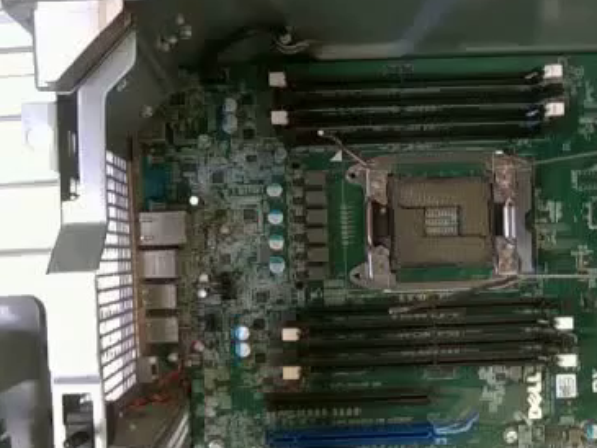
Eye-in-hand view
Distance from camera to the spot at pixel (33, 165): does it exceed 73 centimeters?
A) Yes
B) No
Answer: B)
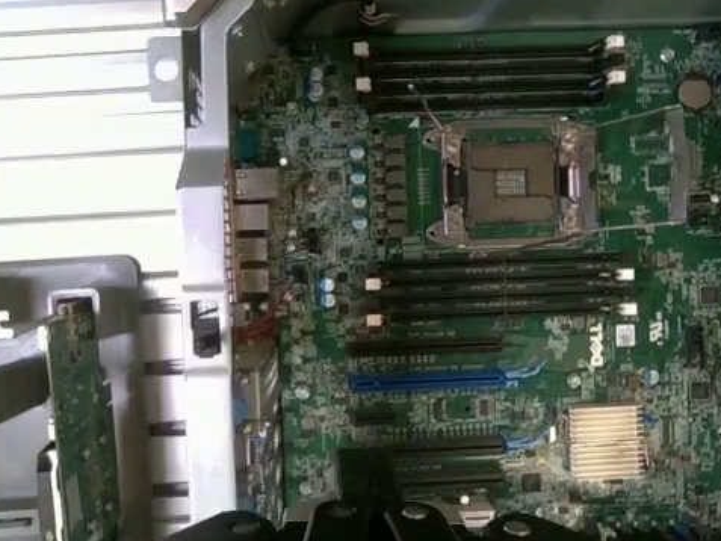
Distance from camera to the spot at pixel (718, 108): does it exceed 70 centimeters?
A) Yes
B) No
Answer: B)
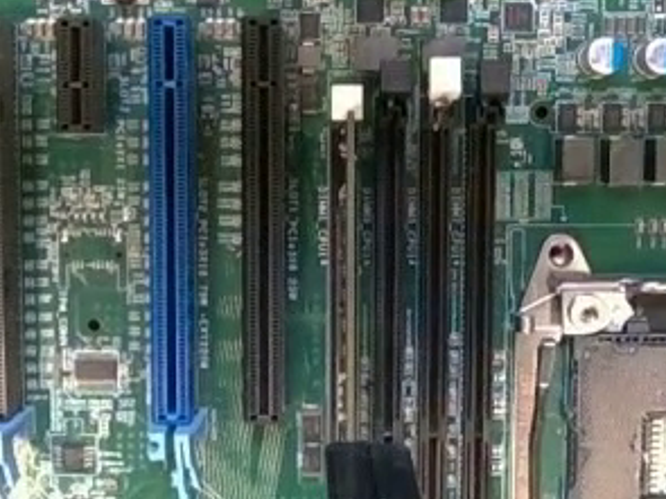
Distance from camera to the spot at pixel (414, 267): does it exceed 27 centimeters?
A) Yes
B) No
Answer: B)
